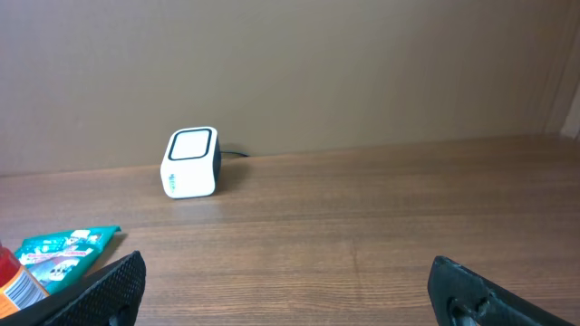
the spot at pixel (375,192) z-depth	47.2cm.
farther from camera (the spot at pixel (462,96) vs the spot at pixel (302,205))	The spot at pixel (462,96).
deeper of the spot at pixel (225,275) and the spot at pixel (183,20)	The spot at pixel (183,20).
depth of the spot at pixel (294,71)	56.4cm.
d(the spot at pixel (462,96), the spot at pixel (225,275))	55.5cm.
